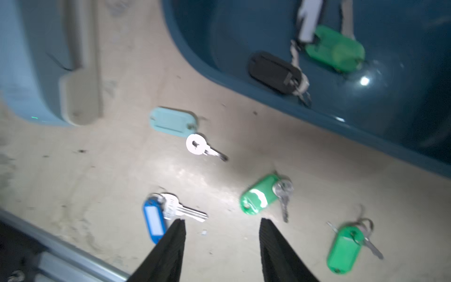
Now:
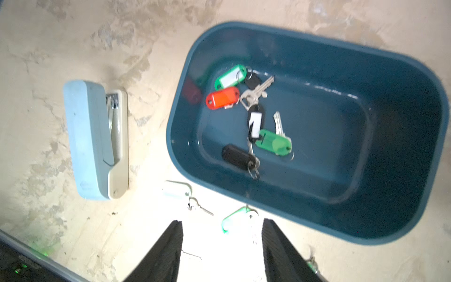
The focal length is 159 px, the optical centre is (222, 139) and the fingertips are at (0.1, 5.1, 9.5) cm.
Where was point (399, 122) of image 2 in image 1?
out of view
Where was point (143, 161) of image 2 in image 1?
[123, 75]
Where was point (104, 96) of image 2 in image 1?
out of view
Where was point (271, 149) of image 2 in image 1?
[329, 61]
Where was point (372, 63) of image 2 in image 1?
out of view
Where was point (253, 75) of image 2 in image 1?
out of view
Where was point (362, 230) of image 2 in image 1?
out of view
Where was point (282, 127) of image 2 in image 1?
[352, 23]
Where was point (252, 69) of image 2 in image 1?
out of view
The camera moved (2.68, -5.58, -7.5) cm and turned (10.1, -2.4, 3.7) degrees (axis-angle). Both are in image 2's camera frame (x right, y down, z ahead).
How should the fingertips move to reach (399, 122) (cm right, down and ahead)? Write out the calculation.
Match in image 1: out of view, so can't triangulate
Estimated depth ≈ 16.9 cm
Right of the camera = (x - centre x) * depth / focal length = (399 - 222) * 16.9 / 159 = 18.8 cm
Down from the camera = (y - centre y) * depth / focal length = (122 - 139) * 16.9 / 159 = -1.8 cm
From the fingertips = (right, down, depth) - fingertips = (18.8, -1.8, 16.9) - (0.1, 5.1, 9.5) = (18.7, -6.9, 7.4) cm
Between the fingers? no
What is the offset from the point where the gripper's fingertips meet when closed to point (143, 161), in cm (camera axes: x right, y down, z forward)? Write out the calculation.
Match in image 1: (123, 75)
Lens distortion: small, but non-square pixels can throw off triangulation
Estimated depth ≈ 24.5 cm
Right of the camera ≈ -12.2 cm
Down from the camera ≈ 3.1 cm
From the fingertips = (right, down, depth) - fingertips = (-12.2, 3.1, 24.5) - (0.1, 5.1, 9.5) = (-12.3, -2.0, 15.0) cm
Between the fingers? no
